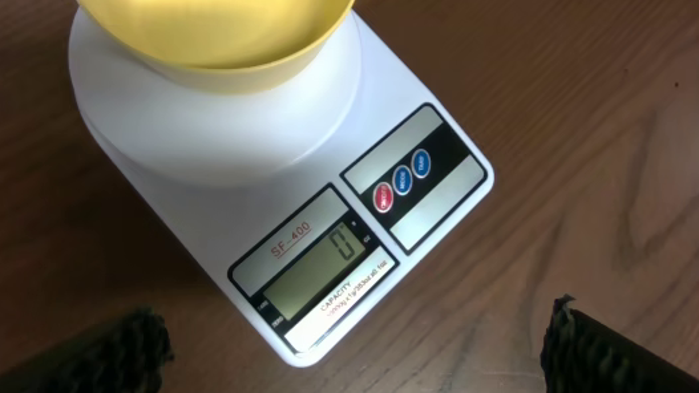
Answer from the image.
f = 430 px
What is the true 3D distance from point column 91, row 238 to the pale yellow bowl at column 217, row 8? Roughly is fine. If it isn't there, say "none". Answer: roughly 0.13 m
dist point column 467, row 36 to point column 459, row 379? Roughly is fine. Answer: Approximately 0.21 m.
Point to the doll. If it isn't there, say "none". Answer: none
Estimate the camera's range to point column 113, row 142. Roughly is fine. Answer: I'd estimate 0.20 m.
